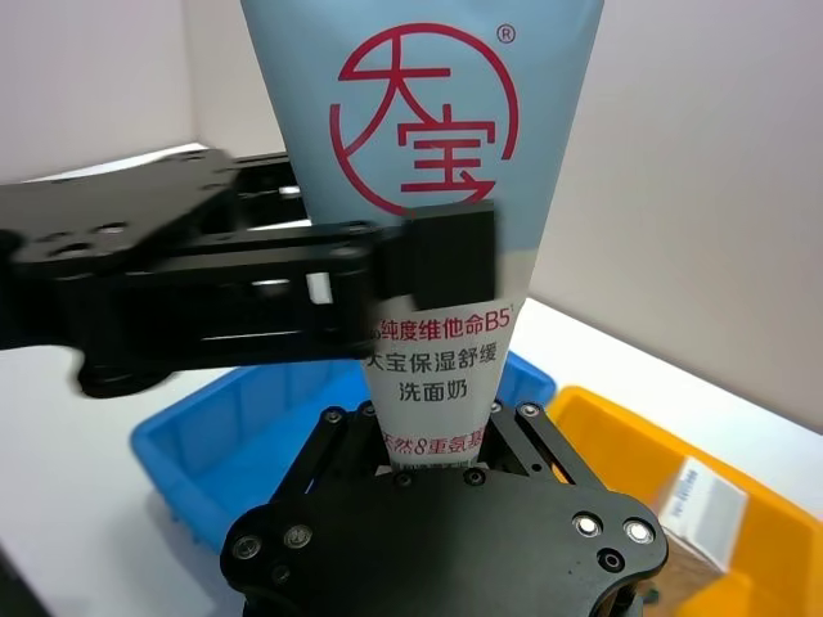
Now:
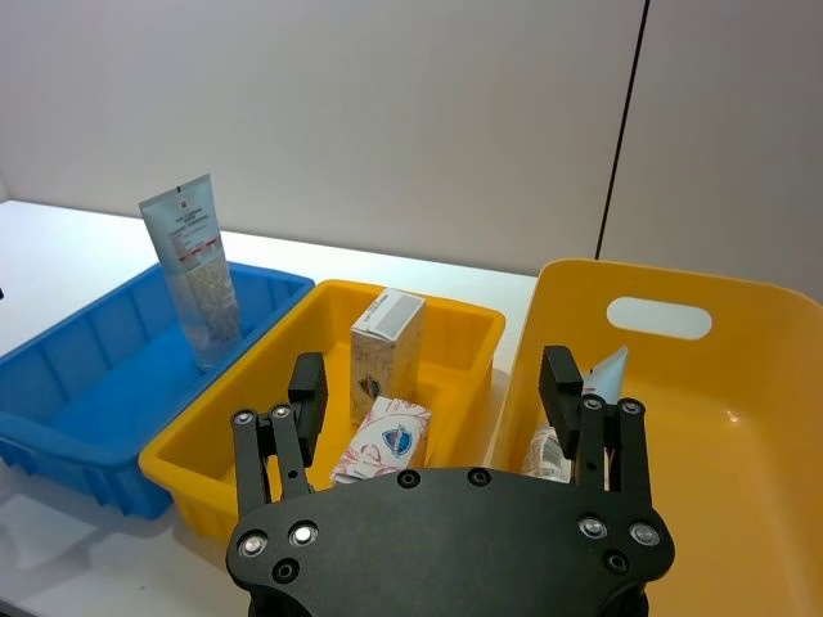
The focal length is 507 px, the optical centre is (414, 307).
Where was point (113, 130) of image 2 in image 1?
hidden
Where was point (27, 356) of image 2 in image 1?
[219, 396]
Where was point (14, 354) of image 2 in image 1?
[208, 391]
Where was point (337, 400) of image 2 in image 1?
hidden
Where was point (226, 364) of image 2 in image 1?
hidden
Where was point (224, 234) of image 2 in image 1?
hidden
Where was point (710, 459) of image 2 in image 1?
out of view
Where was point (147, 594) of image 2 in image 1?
out of view
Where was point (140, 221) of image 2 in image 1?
hidden
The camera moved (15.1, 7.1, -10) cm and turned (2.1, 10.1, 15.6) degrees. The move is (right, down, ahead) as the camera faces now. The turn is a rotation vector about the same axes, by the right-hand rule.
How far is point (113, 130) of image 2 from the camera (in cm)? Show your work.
Match in image 1: hidden, so can't triangulate
Depth by eye ≈ 69.8 cm
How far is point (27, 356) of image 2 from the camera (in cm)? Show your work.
Match in image 1: (219, 396)
Lens distortion: small
With the camera's turn undone = (219, 396) rotated by (-2.1, -10.1, -15.6) degrees = (145, 490)
Disparity in y = 490 - 356 = 134 px
Pixels from centre = 490 - 307 = 183 px
Depth = (focal length * move down - pixels from centre * move ahead) / disparity = (507 * 7.1 - 183 * (-10)) / 134 = (3599.7 - (-1830)) / 134 = 5429.7 / 134 = 40.5 cm
